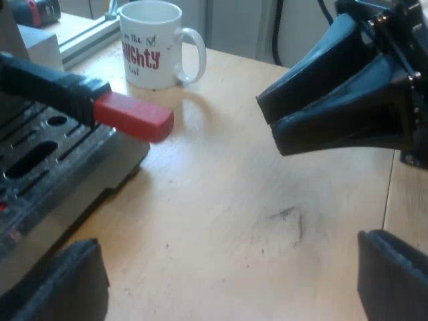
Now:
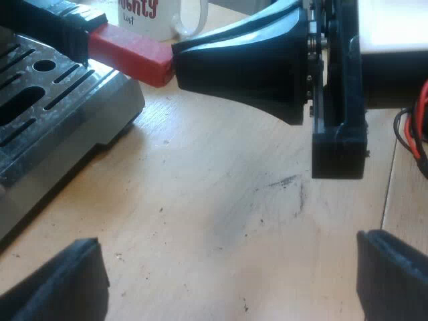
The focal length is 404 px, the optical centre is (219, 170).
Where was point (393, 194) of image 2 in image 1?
[390, 219]
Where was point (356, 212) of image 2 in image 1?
[354, 239]
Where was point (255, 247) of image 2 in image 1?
[257, 277]
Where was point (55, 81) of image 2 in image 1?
[67, 134]
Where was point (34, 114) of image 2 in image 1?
[48, 166]
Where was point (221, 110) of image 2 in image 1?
[221, 149]
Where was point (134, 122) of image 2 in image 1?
[140, 165]
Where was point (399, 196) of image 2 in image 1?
[396, 220]
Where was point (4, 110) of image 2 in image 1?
[21, 163]
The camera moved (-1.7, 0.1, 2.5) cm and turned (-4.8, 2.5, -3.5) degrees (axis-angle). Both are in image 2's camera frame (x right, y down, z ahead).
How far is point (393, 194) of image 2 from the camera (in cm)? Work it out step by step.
Same point in image 1: (390, 219)
Lens distortion: small
With the camera's turn undone = (390, 219) rotated by (4.8, -2.5, 3.5) degrees = (366, 194)
Shift in x = 366 - 393 = -27 px
Pixels from centre = 366 - 219 = 147 px
Depth = (focal length * move right - pixels from centre * move ahead) / shift = (404 * (-1.7) - 147 * 2.5) / (-27) = (-686.8 - 367.5) / (-27) = -1054.3 / (-27) = 39.0 cm
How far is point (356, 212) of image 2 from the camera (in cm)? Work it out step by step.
Same point in image 1: (354, 239)
Lens distortion: small
With the camera's turn undone = (354, 239) rotated by (4.8, -2.5, 3.5) degrees = (330, 211)
Shift in x = 330 - 356 = -26 px
Pixels from centre = 330 - 219 = 111 px
Depth = (focal length * move right - pixels from centre * move ahead) / shift = (404 * (-1.7) - 111 * 2.5) / (-26) = (-686.8 - 277.5) / (-26) = -964.3 / (-26) = 37.1 cm
